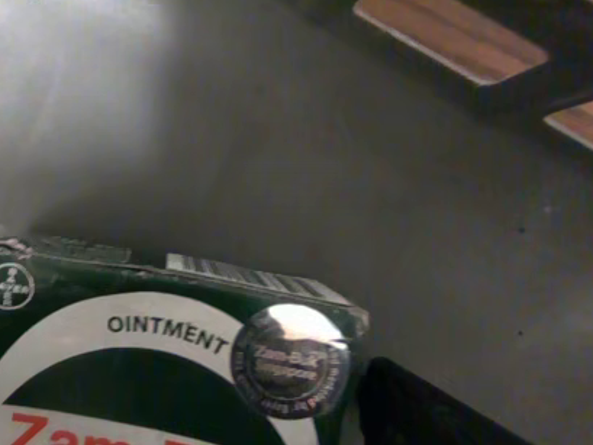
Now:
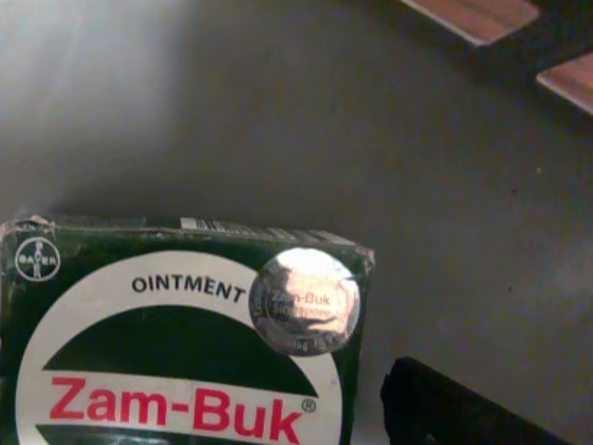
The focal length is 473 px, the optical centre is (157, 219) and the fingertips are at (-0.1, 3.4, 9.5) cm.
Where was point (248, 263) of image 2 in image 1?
[234, 313]
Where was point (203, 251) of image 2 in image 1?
[187, 296]
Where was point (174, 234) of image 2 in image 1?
[158, 273]
